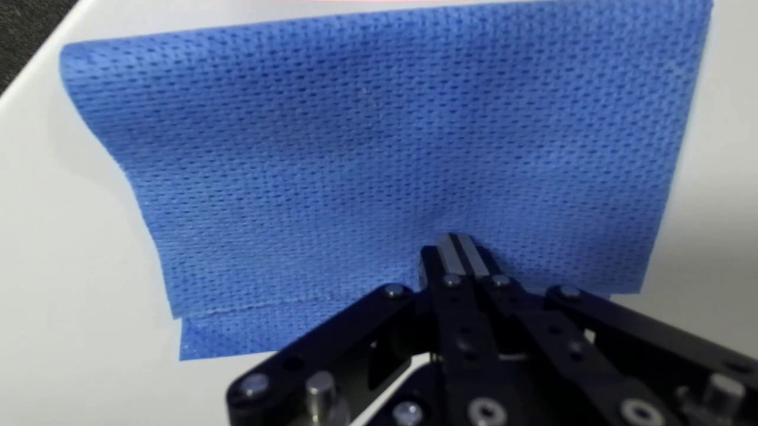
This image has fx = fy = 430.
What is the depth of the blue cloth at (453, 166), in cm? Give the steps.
Physical size ≈ 20.0 cm
Endpoints: (138, 200), (680, 143)
Size in the image = √((680 − 138)² + (200 − 143)²) = 545 px
Distance = focal length × physical size / size in the image = 430 × 20.0 / 545 = 15.8 cm
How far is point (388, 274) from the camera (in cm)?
18.2
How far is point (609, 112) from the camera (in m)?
0.15
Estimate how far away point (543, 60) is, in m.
0.14
